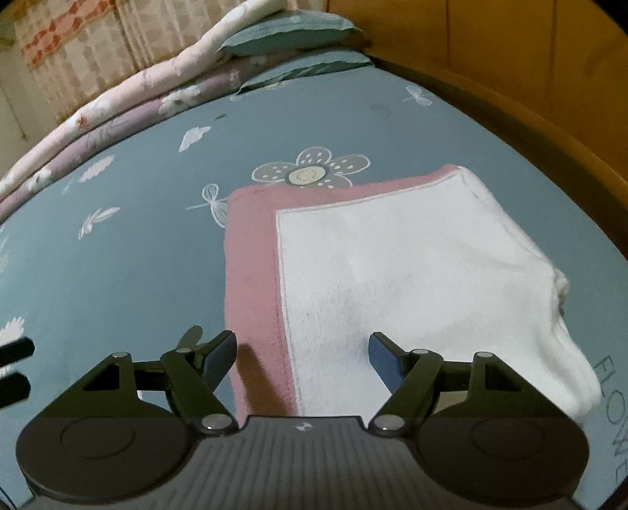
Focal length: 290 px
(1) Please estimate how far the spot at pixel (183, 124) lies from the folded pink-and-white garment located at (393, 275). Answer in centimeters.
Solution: around 75.8 cm
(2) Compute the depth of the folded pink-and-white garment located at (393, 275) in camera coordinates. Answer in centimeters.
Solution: around 14.8 cm
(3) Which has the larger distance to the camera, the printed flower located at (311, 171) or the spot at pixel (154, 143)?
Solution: the spot at pixel (154, 143)
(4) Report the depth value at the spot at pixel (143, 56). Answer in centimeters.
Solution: around 153.4 cm
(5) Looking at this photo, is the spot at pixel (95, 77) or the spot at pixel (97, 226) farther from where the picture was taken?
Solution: the spot at pixel (95, 77)
